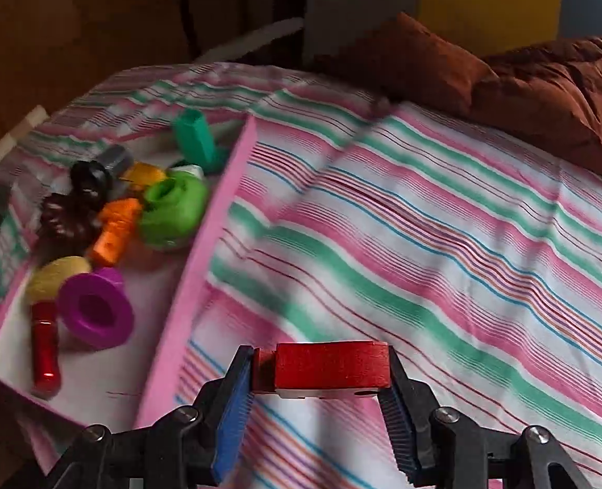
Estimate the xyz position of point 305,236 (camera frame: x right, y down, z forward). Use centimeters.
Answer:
(0.3, -0.5, 21.6)

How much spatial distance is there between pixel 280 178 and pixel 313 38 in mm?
863

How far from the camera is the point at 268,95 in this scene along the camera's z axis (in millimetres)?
388

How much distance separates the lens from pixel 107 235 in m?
0.219

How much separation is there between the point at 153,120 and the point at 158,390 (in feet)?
1.303

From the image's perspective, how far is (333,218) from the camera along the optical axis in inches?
8.84

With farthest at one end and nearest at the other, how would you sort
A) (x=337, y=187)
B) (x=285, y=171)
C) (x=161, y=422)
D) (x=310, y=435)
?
(x=285, y=171) → (x=337, y=187) → (x=310, y=435) → (x=161, y=422)

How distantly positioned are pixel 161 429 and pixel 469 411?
6.02 inches

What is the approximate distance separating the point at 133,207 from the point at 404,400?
24.5 centimetres

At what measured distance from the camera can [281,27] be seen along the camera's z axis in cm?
80.9

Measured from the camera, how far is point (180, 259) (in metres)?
0.221

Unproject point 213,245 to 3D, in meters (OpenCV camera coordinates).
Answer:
(-0.062, 0.000, 0.221)

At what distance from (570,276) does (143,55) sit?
1278mm

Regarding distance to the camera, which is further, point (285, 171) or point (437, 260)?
point (285, 171)

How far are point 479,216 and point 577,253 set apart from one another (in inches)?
3.95

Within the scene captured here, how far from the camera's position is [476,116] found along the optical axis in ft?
0.985

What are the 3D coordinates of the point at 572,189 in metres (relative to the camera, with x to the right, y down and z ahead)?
(0.283, -0.065, 0.242)

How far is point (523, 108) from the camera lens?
10.56 inches

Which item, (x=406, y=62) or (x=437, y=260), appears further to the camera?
(x=406, y=62)

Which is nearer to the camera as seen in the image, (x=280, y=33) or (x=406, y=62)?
(x=406, y=62)

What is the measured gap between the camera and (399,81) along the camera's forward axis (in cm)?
33.0

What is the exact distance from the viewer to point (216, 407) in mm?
77

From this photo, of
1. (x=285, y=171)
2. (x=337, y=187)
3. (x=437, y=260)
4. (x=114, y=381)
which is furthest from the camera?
(x=285, y=171)
